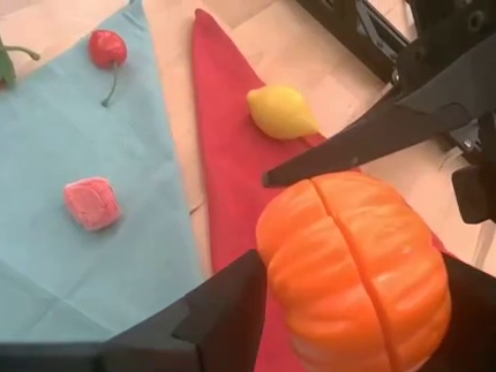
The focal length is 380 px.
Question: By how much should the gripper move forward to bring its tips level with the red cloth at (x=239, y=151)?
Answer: 19.6 centimetres

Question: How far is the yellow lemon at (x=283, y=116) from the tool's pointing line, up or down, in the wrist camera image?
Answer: up 1.6 centimetres

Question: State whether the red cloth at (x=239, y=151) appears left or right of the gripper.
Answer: left

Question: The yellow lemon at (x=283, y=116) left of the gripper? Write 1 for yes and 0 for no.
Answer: 1

